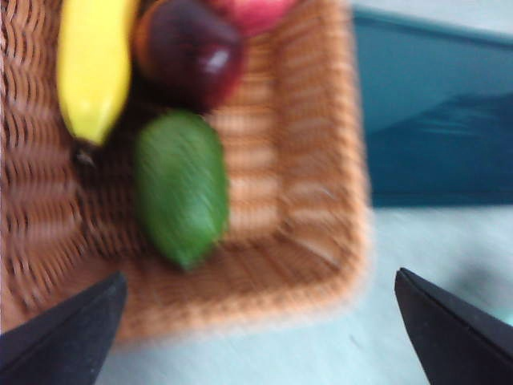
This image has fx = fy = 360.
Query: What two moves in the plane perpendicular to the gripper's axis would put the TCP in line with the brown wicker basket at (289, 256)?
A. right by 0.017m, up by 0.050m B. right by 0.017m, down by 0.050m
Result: B
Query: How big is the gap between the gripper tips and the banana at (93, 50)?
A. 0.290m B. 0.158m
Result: B
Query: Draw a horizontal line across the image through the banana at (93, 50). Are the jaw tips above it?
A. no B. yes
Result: A
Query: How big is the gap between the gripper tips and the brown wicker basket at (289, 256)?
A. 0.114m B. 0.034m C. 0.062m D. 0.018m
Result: A
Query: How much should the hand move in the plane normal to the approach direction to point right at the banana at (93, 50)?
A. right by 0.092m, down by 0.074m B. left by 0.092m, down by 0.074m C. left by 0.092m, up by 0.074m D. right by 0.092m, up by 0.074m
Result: C
